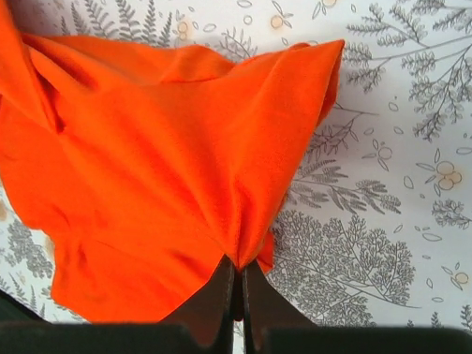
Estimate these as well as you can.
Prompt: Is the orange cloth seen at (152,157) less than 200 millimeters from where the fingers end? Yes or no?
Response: yes

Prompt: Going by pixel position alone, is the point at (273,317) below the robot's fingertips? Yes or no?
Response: yes

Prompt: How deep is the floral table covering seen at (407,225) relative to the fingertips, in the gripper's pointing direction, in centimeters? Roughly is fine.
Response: 7

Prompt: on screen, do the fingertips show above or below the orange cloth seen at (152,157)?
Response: below

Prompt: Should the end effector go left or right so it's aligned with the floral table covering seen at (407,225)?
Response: right

